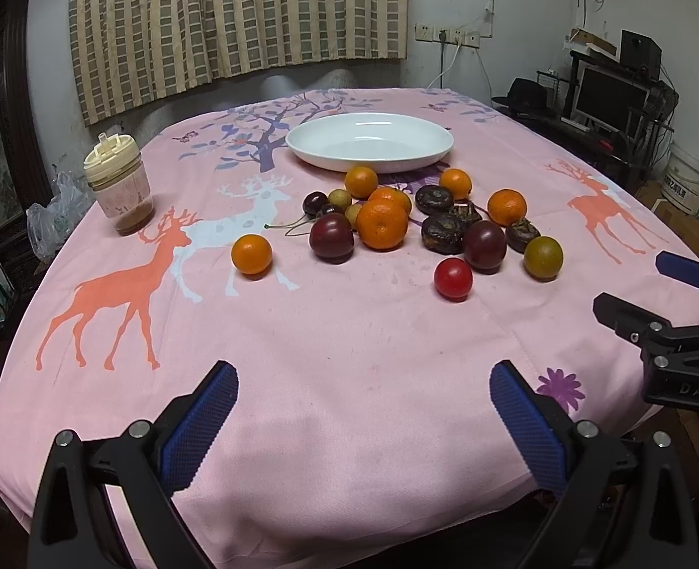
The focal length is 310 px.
dist pixel <292, 92> to pixel <252, 221>?
A: 109.5 centimeters
B: 212.1 centimeters
C: 56.5 centimeters
Answer: A
Which is the more distant of pixel <405, 432> and pixel <496, 245>?
A: pixel <496, 245>
B: pixel <405, 432>
Answer: A
Please report how much more distance separates the camera from pixel <463, 83> than from pixel <398, 364>.
A: 40.9 centimeters
B: 64.5 centimeters
C: 101.6 centimeters
Answer: C
